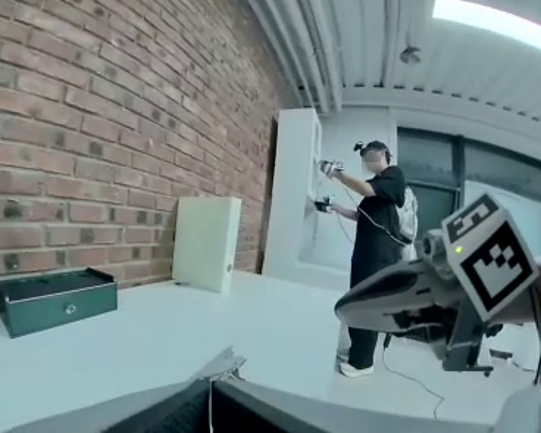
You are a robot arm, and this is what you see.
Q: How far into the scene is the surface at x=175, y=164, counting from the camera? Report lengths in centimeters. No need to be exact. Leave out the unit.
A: 80
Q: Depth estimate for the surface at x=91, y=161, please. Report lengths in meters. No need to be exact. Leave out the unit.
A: 0.47
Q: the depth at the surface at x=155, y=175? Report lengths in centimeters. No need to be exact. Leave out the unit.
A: 70
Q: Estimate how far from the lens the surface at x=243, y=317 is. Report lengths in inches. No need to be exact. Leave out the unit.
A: 20
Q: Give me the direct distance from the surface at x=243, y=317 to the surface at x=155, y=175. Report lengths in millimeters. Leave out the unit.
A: 544
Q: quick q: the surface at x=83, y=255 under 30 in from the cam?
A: yes
